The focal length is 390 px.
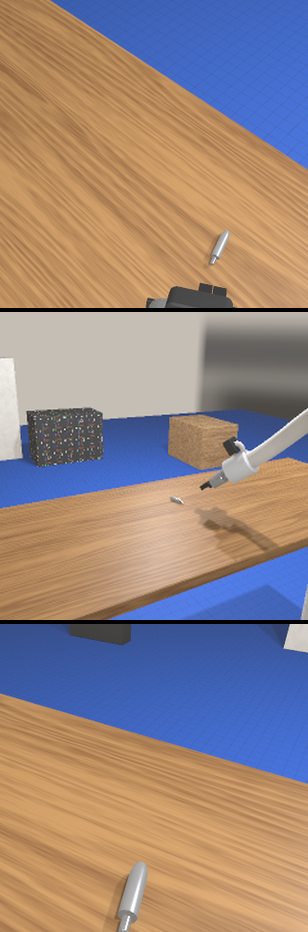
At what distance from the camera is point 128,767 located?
1.119 feet

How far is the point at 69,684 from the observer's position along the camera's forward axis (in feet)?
7.155

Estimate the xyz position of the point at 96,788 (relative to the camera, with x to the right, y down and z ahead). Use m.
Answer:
(-0.047, 0.009, 0.313)

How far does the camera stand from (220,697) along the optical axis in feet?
6.981

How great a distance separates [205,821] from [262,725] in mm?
1691

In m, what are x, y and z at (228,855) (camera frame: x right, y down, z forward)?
(0.049, 0.051, 0.264)

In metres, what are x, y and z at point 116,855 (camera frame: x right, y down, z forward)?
(-0.025, 0.051, 0.256)

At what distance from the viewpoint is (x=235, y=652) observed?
276.0cm

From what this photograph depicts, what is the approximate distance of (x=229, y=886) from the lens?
24.3 cm

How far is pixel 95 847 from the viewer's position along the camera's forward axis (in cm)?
26.0

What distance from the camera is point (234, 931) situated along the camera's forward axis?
0.218 m

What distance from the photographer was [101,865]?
0.811 feet

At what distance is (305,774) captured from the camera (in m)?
1.576
